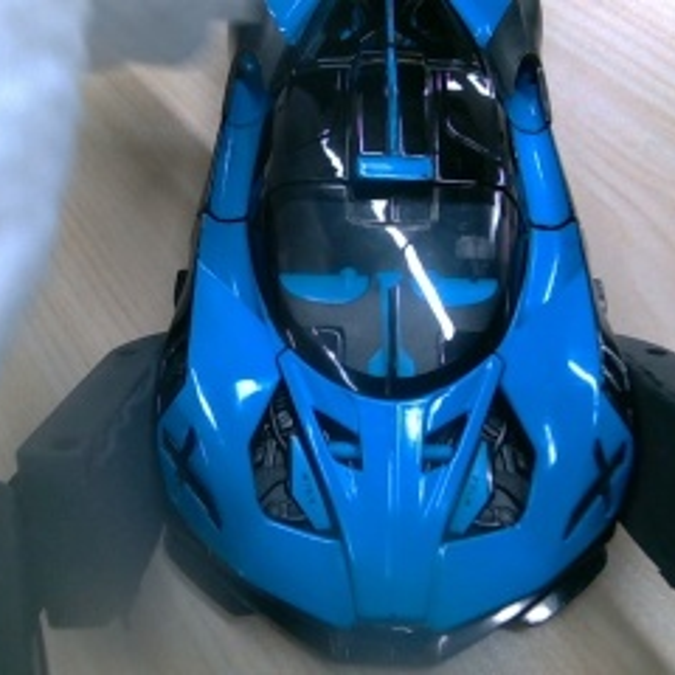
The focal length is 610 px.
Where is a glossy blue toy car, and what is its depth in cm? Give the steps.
Position in the image: (392, 431)
Edge pixels: (170, 330), (606, 330)
Apparent span = 606 - 170 = 436 px
Actual span: about 5.7 cm
Distance = focal length * actual span / apparent span = 610 * 5.7 / 436 = 8.0 cm
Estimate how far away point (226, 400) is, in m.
0.076
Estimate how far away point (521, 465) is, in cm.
7.9
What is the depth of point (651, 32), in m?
0.164
